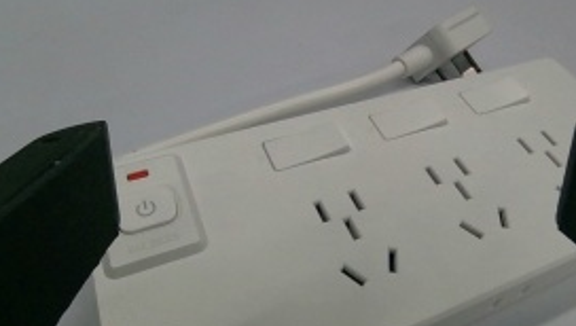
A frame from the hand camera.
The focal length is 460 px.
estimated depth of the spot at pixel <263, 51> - 23.6 centimetres
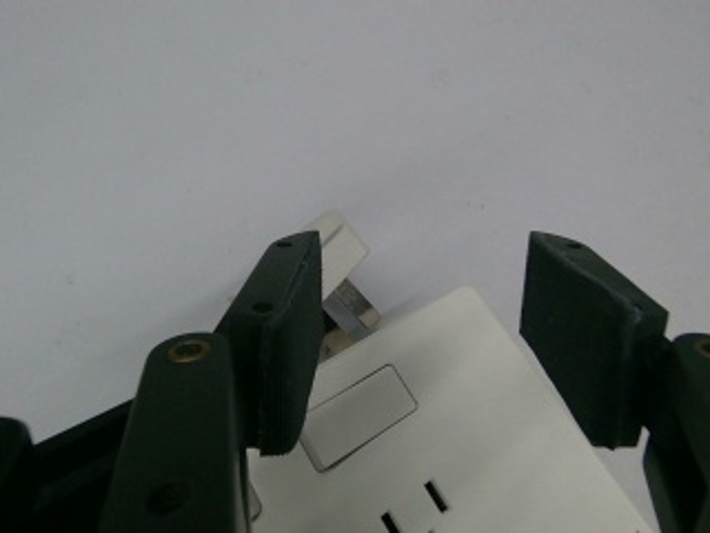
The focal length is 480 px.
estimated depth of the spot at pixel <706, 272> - 17.6 centimetres
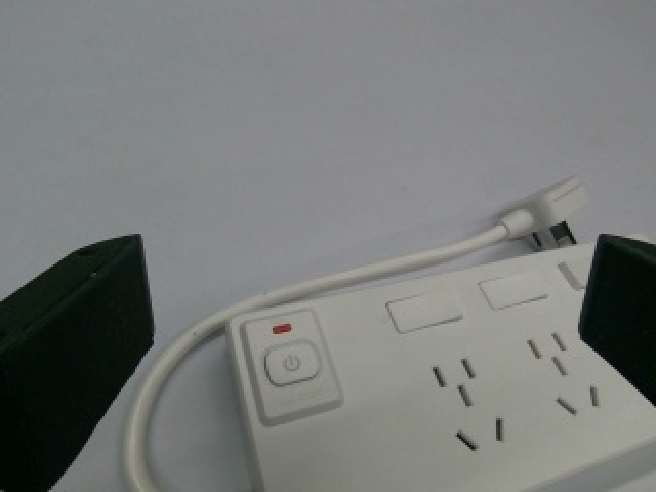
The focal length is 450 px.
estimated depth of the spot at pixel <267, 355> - 15.9 centimetres
